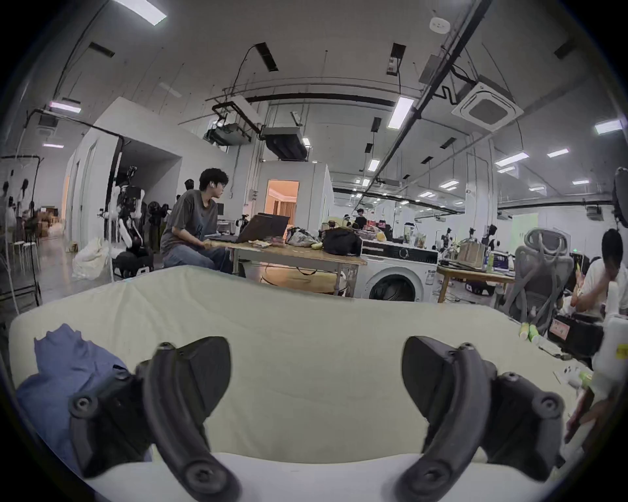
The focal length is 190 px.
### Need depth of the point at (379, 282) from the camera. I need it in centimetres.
122.6

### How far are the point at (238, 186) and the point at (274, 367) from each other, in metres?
6.123

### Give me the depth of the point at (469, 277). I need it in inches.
42.2

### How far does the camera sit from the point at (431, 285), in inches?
45.8

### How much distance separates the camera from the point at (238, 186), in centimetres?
548.6

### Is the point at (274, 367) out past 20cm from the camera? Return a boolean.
True

